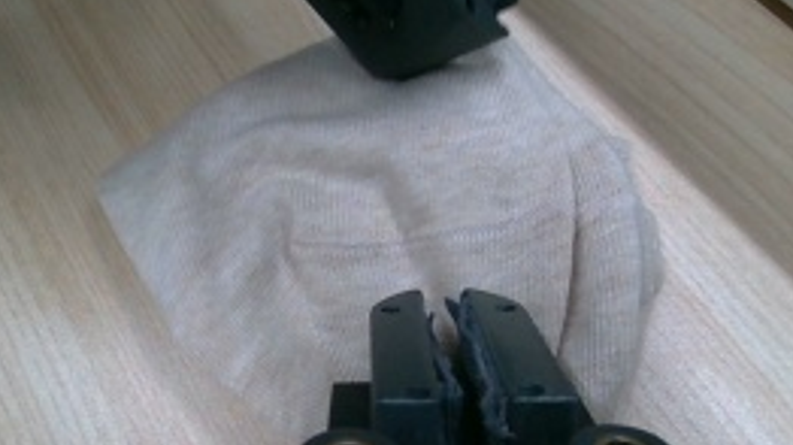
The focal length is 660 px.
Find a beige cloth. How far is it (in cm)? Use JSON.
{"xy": [340, 189], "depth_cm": 9.8}
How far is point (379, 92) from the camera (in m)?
0.103
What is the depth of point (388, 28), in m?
0.106
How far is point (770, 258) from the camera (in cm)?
12.7
